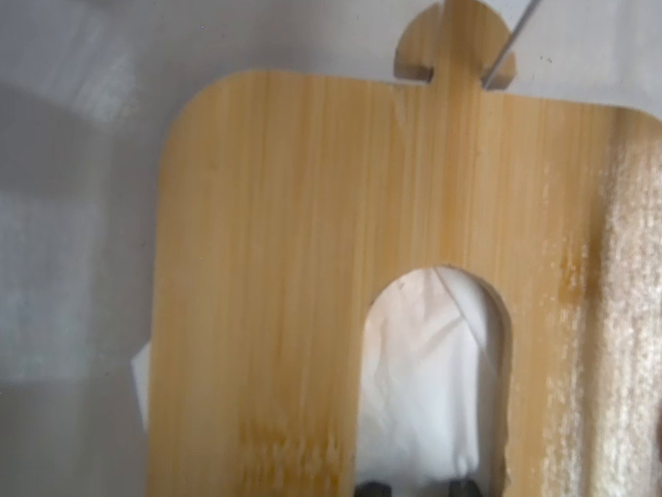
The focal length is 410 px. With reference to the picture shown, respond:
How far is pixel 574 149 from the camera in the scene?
0.275ft

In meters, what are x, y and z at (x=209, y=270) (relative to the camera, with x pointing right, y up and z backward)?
(-0.024, -0.005, -0.095)

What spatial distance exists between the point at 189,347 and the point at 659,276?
0.341 ft

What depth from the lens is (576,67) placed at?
13.8 centimetres

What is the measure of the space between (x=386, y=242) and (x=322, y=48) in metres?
0.09

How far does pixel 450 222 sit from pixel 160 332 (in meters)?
0.07

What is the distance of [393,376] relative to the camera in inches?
3.50

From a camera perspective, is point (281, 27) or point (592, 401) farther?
point (281, 27)

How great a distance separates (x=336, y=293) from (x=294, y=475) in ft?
0.12

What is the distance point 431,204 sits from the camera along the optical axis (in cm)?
8.8

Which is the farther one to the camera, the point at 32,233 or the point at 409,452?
the point at 32,233

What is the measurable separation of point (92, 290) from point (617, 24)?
8.06 inches

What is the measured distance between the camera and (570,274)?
0.08m

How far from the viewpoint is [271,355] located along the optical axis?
9.1 cm

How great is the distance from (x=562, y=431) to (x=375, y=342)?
0.147 feet

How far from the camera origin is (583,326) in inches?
3.20

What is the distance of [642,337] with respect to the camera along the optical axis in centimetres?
8.0

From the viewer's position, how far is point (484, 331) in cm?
8.7

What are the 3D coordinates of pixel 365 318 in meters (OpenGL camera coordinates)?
(0.008, -0.014, -0.089)

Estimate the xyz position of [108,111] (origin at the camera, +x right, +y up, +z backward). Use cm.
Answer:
(-7.1, 4.2, -15.9)
